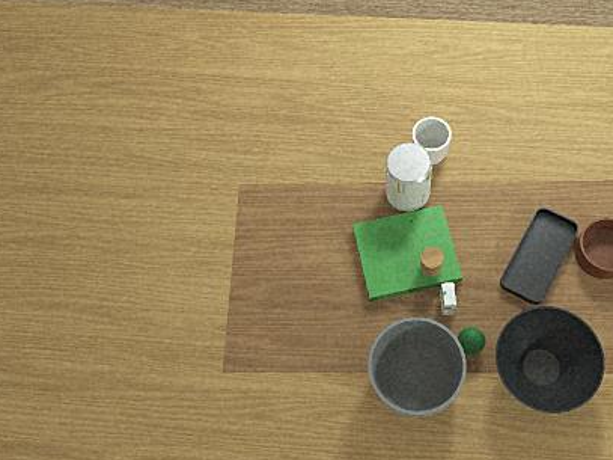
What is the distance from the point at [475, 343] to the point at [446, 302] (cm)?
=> 7
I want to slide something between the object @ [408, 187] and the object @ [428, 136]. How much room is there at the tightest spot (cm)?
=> 2
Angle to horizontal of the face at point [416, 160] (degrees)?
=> 0
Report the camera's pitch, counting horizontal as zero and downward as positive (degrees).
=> 66
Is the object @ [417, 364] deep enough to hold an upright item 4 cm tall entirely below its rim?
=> Yes
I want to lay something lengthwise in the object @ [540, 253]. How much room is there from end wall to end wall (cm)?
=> 15
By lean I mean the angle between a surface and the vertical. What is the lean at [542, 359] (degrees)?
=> 89
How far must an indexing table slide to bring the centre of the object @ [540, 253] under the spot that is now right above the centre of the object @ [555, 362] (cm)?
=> 18
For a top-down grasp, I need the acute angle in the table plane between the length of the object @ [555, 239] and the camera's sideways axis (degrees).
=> 58
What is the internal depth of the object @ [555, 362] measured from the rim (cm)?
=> 6
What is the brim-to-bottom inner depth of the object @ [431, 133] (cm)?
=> 6
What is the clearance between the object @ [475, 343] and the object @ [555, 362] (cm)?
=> 3
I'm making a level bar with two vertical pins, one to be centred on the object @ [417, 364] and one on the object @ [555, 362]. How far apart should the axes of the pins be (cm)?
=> 19
